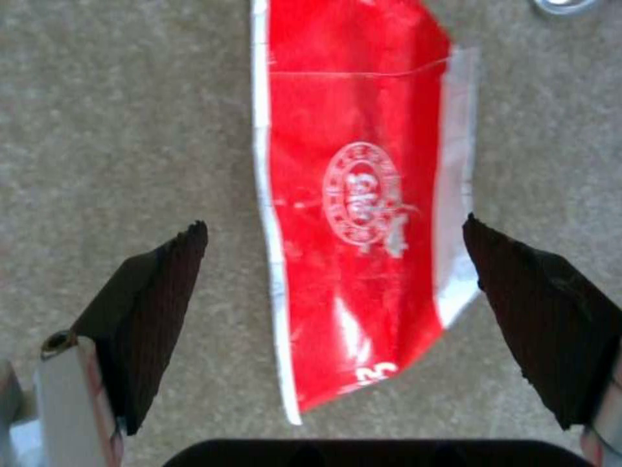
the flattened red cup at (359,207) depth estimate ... 15.7 centimetres
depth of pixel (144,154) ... 14.9 centimetres
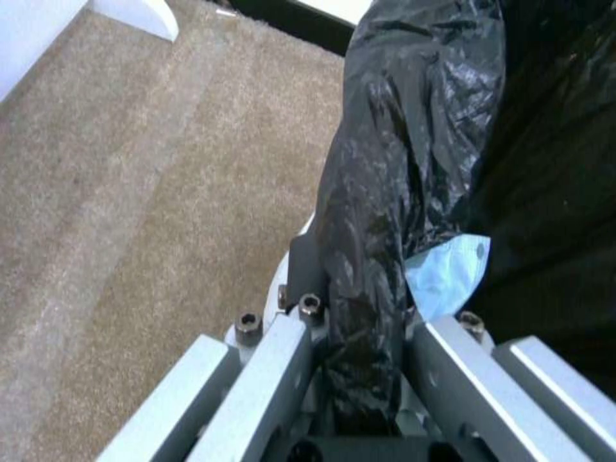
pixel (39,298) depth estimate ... 33.2 centimetres
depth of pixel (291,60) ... 56.1 centimetres
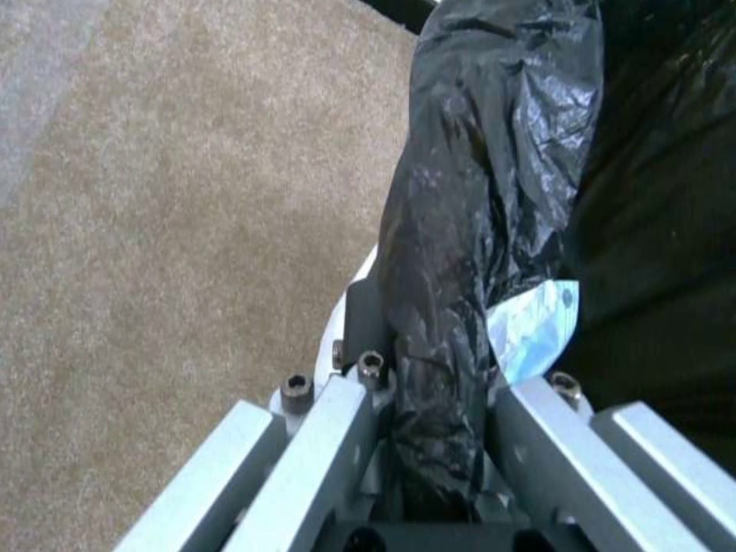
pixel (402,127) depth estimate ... 57.1 centimetres
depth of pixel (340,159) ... 51.6 centimetres
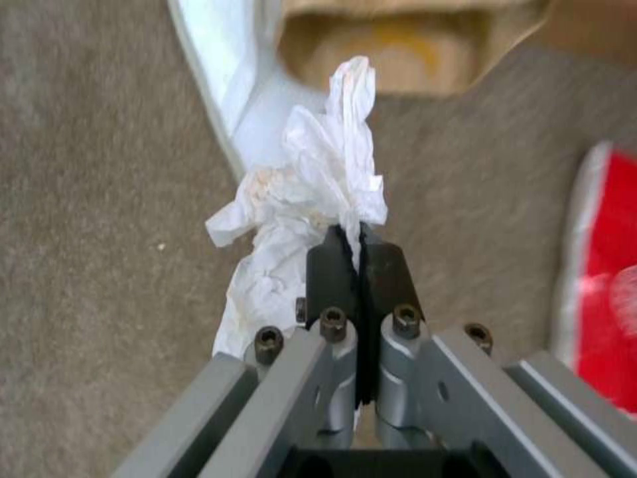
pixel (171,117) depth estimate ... 24.2 centimetres
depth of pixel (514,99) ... 27.3 centimetres
